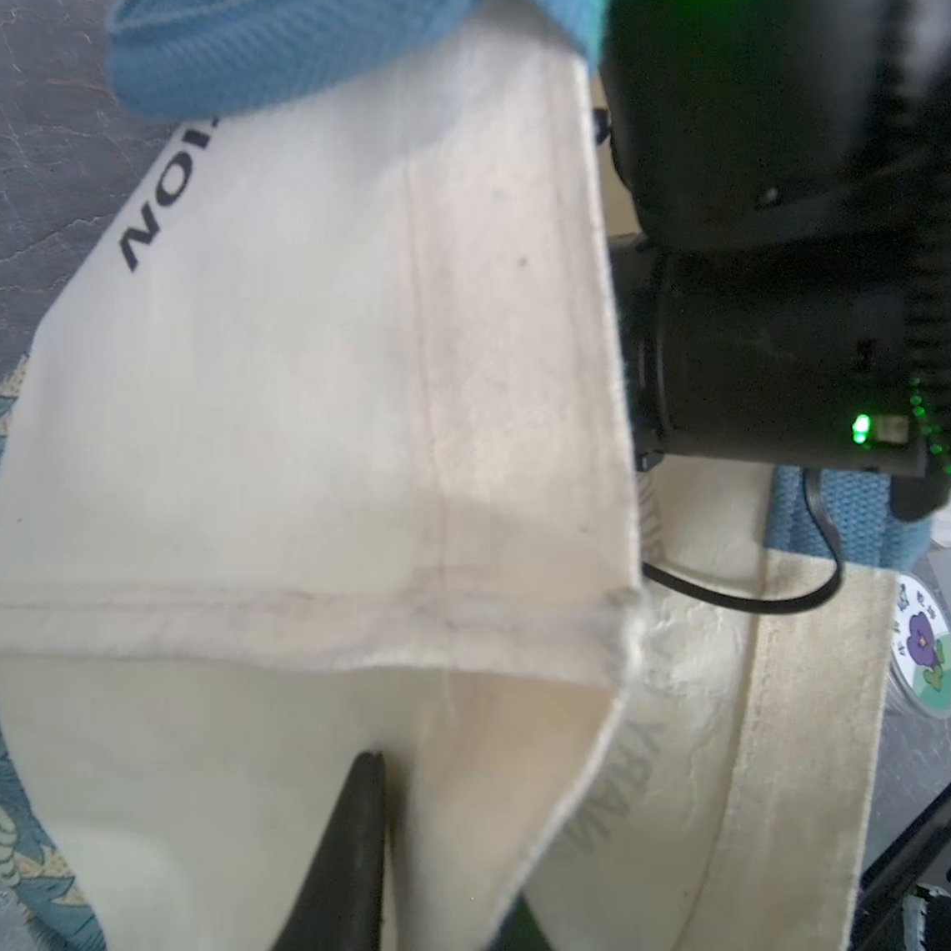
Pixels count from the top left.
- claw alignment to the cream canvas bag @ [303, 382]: Left 16 millimetres, up 58 millimetres.
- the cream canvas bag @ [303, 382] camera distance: 87 millimetres.
